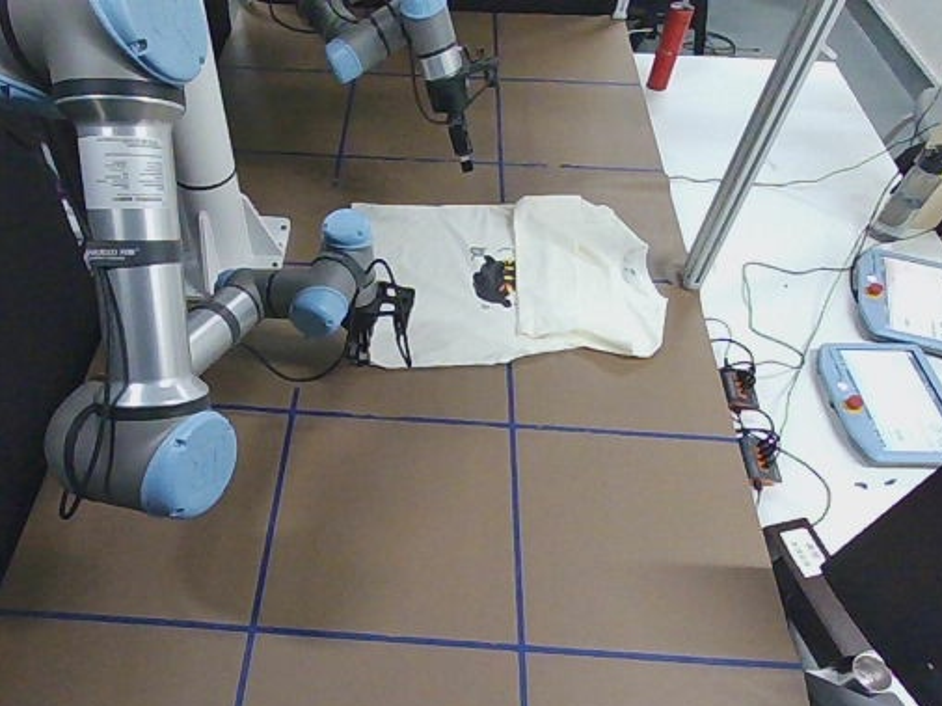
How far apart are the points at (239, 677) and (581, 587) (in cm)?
52.9
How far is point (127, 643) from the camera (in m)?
1.008
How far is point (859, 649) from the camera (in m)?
1.048
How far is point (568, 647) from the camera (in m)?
1.008
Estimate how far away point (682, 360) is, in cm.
132.3
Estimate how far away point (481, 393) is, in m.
1.275
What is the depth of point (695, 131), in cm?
196.4
